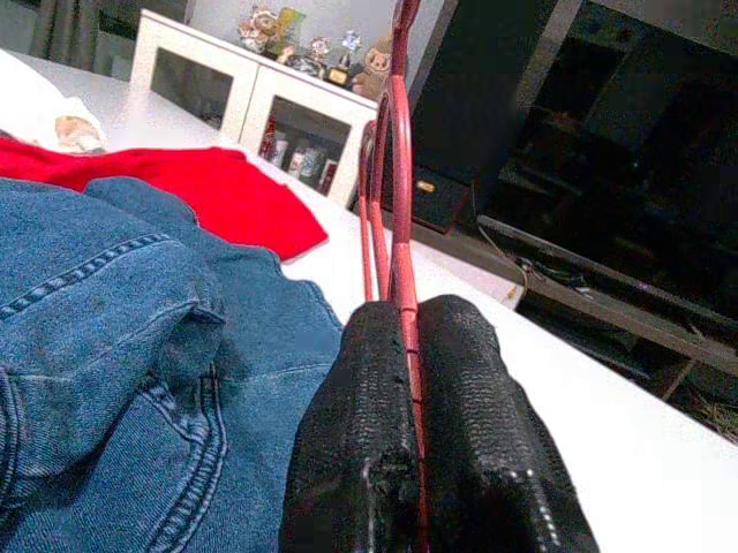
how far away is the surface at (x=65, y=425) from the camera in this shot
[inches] Somewhere near 6.0 inches.
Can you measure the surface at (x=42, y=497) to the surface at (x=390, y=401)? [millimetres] Somewhere around 143 millimetres.
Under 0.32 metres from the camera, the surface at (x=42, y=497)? Yes
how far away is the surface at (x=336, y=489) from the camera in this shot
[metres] It's about 0.056 metres away.
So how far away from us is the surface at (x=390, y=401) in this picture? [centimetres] Somewhere near 6.4 centimetres.
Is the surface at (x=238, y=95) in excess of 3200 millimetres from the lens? No
